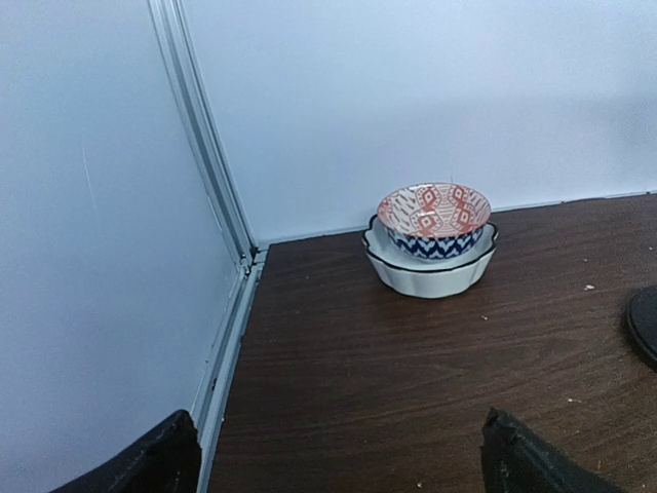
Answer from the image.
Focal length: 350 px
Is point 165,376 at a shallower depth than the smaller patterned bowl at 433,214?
Yes.
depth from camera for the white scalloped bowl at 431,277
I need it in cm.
30.7
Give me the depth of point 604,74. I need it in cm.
35.0
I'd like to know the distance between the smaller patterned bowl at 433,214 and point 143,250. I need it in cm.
31.1
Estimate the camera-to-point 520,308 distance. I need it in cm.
29.4
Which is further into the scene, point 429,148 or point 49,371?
point 429,148
